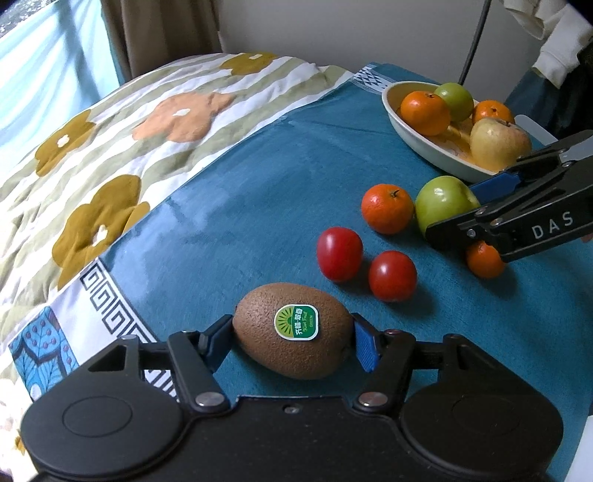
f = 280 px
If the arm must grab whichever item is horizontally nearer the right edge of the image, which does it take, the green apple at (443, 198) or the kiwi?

the green apple

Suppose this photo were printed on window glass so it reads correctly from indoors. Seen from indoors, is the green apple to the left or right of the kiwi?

right

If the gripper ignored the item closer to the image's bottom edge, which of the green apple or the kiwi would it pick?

the green apple

